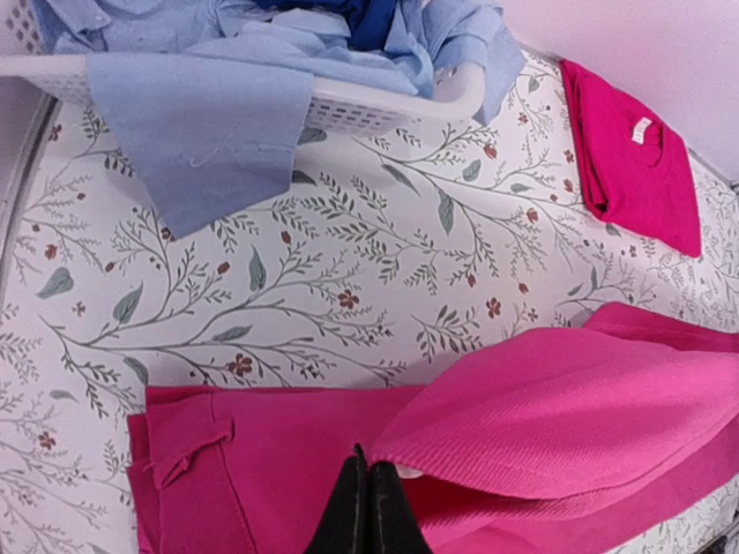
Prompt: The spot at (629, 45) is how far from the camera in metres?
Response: 0.372 m

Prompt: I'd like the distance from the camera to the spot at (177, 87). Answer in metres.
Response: 0.168 m

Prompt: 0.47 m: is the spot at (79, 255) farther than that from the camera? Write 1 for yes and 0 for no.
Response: 0

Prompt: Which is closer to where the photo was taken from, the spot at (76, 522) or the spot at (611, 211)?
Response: the spot at (76, 522)

